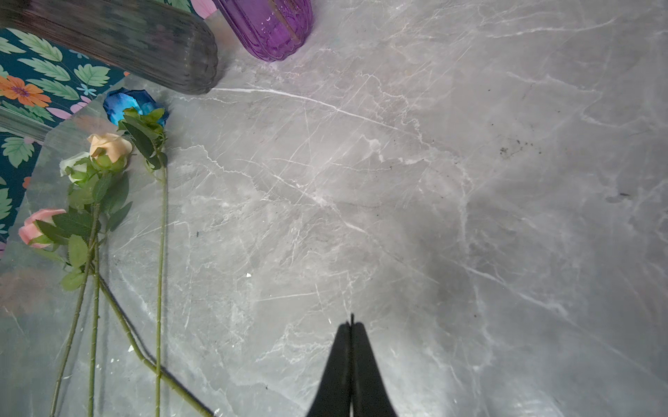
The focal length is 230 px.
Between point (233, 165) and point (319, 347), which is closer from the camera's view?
point (319, 347)

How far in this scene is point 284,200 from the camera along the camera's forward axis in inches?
9.85

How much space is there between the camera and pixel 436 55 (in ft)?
0.759

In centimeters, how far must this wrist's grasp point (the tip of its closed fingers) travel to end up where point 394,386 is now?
10.7

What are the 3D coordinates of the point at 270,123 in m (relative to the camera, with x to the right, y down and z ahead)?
(-0.099, -0.091, 0.293)

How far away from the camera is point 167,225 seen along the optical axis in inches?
12.29

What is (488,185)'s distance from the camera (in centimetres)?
18.0

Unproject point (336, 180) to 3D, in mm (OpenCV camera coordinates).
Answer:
(-12, -19, 233)

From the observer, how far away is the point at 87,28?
0.919 ft

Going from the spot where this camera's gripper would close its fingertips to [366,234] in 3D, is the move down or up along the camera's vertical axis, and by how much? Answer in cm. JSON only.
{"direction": "up", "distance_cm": 2.3}

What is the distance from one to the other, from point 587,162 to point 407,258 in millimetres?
137

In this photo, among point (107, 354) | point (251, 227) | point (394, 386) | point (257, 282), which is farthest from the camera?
point (107, 354)

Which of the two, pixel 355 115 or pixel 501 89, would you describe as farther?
pixel 355 115

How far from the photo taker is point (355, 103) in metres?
0.252

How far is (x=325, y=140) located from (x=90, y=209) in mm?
399

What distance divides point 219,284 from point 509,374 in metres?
0.260

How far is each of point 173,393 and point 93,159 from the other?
1.174 ft

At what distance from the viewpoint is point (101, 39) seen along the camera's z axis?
29.0cm

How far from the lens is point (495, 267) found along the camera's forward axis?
163 millimetres

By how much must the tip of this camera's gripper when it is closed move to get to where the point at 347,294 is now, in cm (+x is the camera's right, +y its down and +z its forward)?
(0.0, 2.3, 10.2)

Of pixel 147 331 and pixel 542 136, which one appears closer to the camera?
pixel 542 136

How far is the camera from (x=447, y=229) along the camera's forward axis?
0.598ft

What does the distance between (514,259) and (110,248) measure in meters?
0.502

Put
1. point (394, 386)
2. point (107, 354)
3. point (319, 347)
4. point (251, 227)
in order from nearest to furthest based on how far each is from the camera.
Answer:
point (394, 386)
point (319, 347)
point (251, 227)
point (107, 354)

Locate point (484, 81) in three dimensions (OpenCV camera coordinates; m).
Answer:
(0.118, -0.098, 0.206)

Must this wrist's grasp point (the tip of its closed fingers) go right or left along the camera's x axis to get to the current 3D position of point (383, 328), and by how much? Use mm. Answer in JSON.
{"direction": "right", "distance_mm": 28}

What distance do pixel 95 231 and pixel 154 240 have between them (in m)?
0.127
